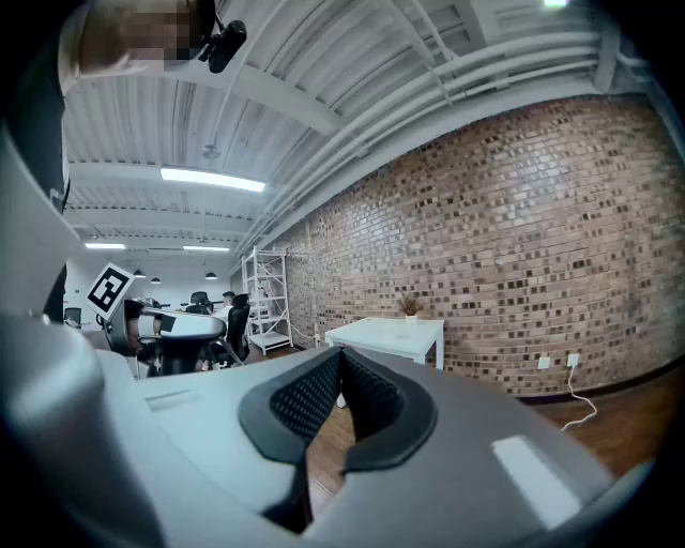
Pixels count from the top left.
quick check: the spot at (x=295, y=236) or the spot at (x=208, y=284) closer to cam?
The spot at (x=295, y=236)
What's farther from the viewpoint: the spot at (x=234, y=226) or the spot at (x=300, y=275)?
The spot at (x=234, y=226)
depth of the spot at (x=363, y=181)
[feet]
5.8 ft
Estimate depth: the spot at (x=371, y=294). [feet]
5.6 ft
